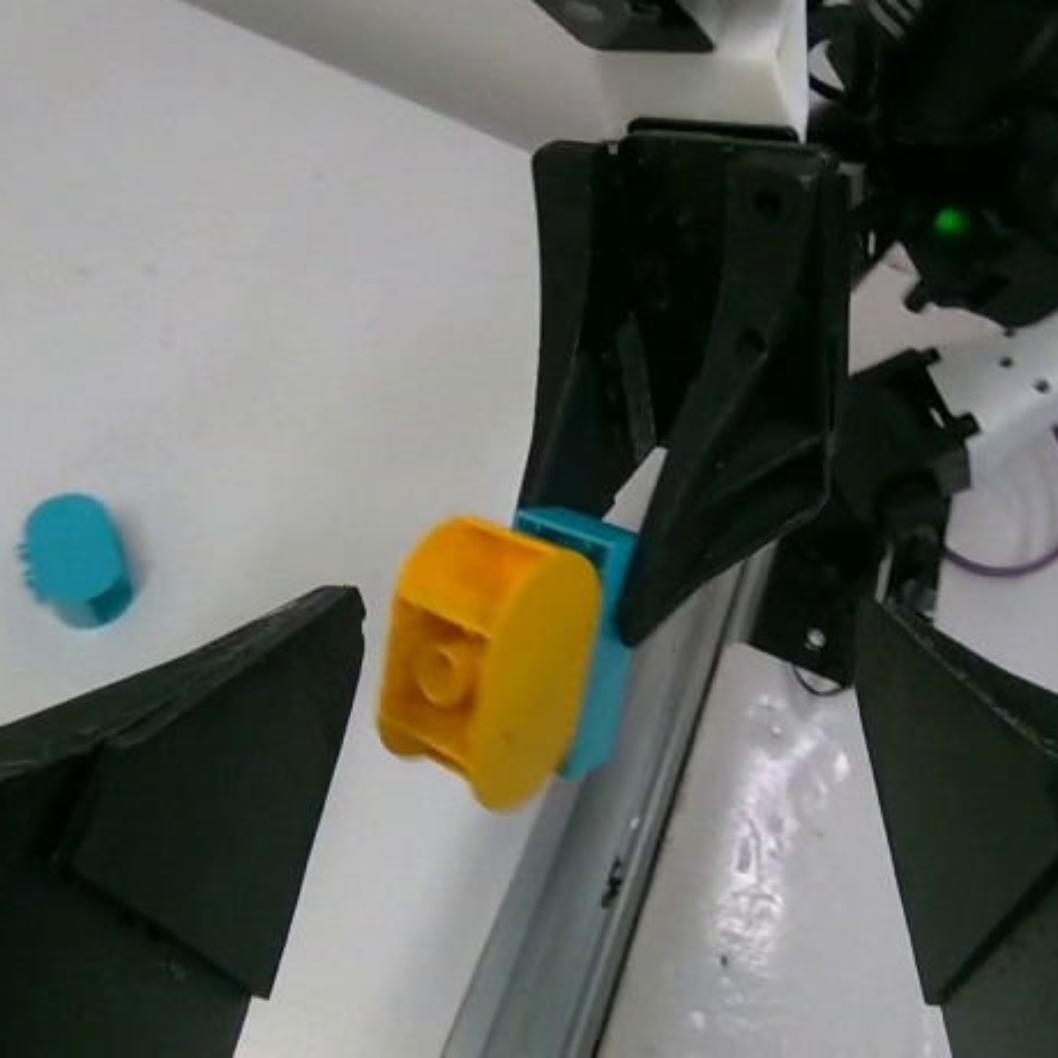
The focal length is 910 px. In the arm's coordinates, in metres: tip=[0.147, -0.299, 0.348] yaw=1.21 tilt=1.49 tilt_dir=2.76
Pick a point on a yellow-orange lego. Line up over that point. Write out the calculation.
Yellow-orange lego: pixel (492, 630)
Where the gripper would land: (529, 769)
Offset right in the picture ≈ -0.015 m
Offset up in the picture ≈ 0.015 m
Picture right, in the arm's axes = (cos(yaw), sin(yaw)) = (cos(1.21), sin(1.21)) = (0.353, 0.936)
Picture up, in the arm's axes = (-sin(yaw), cos(yaw)) = (-0.936, 0.353)
Move = offset right * picture right + offset up * picture up = -0.015 * (0.353, 0.936) + 0.015 * (-0.936, 0.353) = (-0.019, -0.009) m
Target = tip + move = (0.147, -0.299) + (-0.019, -0.009) = (0.128, -0.308) m
Length of the move = sqrt((-0.019)^2 + (-0.009)^2) = 0.021 m
Lined up already (within 0.02 m)? 0.021 >= 0.02, so no
